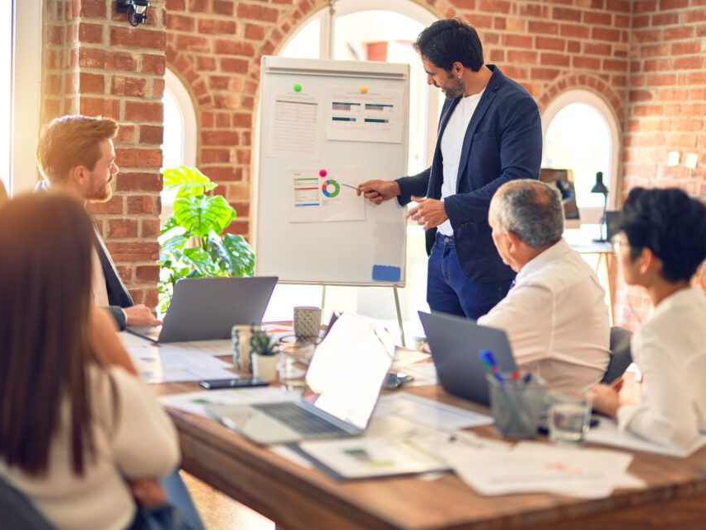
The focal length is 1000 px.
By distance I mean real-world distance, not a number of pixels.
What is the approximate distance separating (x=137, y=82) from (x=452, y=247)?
139 cm

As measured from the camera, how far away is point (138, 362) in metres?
2.46

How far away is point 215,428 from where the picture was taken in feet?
6.17

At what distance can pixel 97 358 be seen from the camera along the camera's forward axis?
59.8 inches

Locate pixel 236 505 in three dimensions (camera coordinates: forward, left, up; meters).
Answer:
(3.55, 0.41, -0.85)

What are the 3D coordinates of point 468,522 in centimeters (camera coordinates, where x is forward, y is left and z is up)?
(140, -16, -36)

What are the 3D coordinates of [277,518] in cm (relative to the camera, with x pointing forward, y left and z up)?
(175, 13, -44)

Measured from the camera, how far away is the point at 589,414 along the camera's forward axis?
5.92ft

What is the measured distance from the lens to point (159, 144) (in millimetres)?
3998

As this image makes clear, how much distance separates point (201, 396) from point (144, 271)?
6.53 ft

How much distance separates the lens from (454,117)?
3.69 m

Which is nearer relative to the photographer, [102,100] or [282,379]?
[282,379]

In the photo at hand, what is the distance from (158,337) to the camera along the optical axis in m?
2.74

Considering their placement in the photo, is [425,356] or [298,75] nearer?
[425,356]

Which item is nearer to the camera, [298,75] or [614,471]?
[614,471]

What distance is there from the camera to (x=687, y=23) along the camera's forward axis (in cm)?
636

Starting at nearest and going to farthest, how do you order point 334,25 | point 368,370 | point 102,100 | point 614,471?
point 614,471 → point 368,370 → point 102,100 → point 334,25

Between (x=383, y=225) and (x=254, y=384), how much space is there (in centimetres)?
202

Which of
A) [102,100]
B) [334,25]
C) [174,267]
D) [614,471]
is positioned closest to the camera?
[614,471]

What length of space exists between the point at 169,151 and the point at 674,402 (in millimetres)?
3839

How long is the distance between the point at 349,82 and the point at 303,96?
20cm

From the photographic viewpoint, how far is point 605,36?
22.0ft

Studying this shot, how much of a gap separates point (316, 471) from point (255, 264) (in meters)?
2.63
